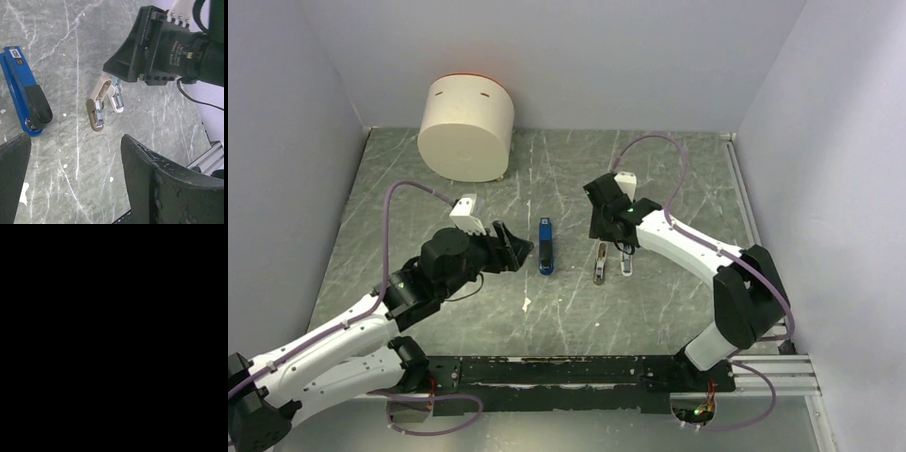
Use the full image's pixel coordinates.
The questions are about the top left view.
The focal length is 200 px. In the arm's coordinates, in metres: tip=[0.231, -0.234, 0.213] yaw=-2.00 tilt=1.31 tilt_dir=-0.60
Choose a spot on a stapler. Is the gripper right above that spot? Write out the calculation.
Stapler: at (25, 98)
Going straight down, the gripper lands at: (7, 163)
Gap right in the image ≈ 0.001 m
Gap up in the image ≈ 0.093 m
Image right, in the arm's axes = (cos(yaw), sin(yaw)) = (cos(-2.00), sin(-2.00)) = (-0.416, -0.909)
Image up, in the arm's axes = (-sin(yaw), cos(yaw)) = (0.909, -0.416)
Move = gap right * image right + gap up * image up = 0.001 * (-0.416, -0.909) + 0.093 * (0.909, -0.416) = (0.084, -0.040) m
Goal = tip + move = (0.231, -0.234) + (0.084, -0.040) = (0.315, -0.274) m
Distance to move = sqrt(0.084^2 + (-0.040)^2) = 0.093 m
Lined up (within 0.02 m)? 0.093 >= 0.02, so no
